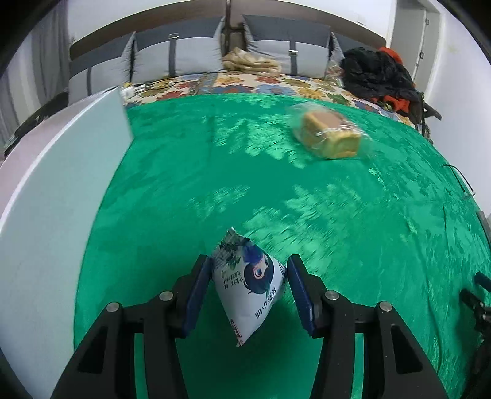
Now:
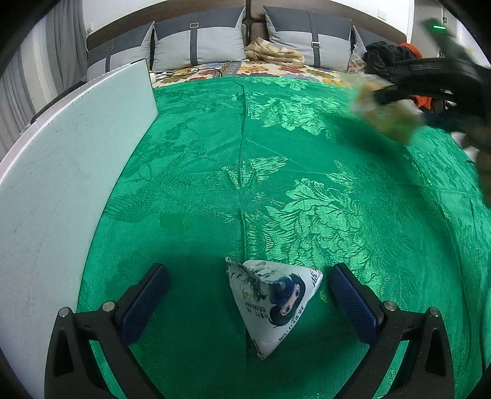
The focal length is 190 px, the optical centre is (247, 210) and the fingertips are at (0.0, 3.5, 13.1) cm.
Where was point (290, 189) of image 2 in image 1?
[249, 219]
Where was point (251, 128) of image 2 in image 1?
[216, 156]
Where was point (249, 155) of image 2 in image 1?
[213, 185]
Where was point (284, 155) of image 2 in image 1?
[245, 183]
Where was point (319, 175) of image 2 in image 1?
[277, 202]
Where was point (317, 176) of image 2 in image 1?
[275, 204]
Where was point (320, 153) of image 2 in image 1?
[280, 180]
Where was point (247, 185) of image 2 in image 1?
[209, 217]
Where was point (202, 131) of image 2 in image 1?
[172, 160]
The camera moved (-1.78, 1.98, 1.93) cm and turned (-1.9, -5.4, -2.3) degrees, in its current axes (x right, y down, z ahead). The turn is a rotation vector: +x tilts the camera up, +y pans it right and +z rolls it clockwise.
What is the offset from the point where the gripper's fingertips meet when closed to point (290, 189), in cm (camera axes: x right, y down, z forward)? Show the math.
Same point in image 1: (249, 219)
Lens distortion: small
With the camera's turn undone = (249, 219) rotated by (1.9, 5.4, 2.3) degrees = (267, 213)
Disparity in y = 213 - 189 = 24 px
Pixels from centre = 213 - 210 = 3 px
Depth = (focal length * move down - pixels from centre * move ahead) / disparity = (190 * 1.98 - 3 * 1.93) / 24 = (376.2 - 5.79) / 24 = 370.41 / 24 = 15.4 cm
Right of the camera = (x - centre x) * depth / focal length = (290 - 247) * 15.4 / 190 = 3.5 cm
Down from the camera = (y - centre y) * depth / focal length = (189 - 210) * 15.4 / 190 = -1.7 cm
From the fingertips = (right, down, depth) - fingertips = (3.5, -1.7, 15.4) - (0.0, 3.5, 13.1) = (3.5, -5.2, 2.3) cm
Would closing now pinch that exact spot? no
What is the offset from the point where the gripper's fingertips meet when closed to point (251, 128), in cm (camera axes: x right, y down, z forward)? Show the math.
Same point in image 1: (216, 156)
Lens distortion: too large to triangulate
Depth: about 20.7 cm
Right of the camera: about 0.4 cm
Down from the camera: about -9.6 cm
From the fingertips = (right, down, depth) - fingertips = (0.4, -9.6, 20.7) - (0.0, 3.5, 13.1) = (0.4, -13.1, 7.6) cm
Would closing now pinch that exact spot? no
